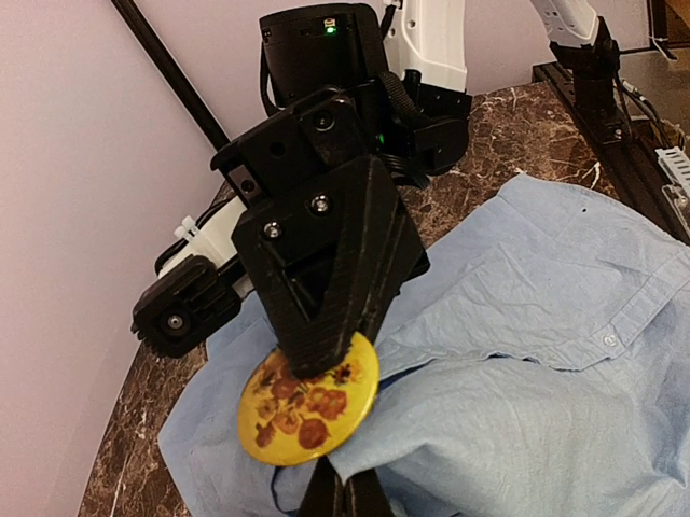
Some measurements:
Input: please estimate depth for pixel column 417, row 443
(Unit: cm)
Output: 8.3 centimetres
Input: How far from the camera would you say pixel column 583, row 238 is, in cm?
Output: 31.5 centimetres
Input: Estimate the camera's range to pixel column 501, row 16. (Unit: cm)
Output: 54.1 centimetres
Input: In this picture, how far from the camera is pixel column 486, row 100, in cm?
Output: 57.5 centimetres
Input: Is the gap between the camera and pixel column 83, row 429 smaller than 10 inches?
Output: No
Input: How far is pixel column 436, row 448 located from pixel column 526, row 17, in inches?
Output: 29.6 inches
